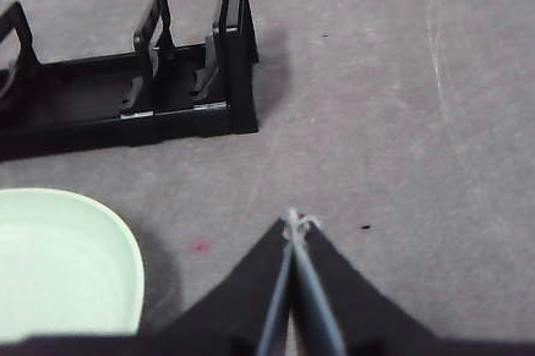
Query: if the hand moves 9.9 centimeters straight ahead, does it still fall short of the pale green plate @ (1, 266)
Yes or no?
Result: Yes
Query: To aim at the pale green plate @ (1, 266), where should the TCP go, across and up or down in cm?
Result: 16 to the left, 11 down
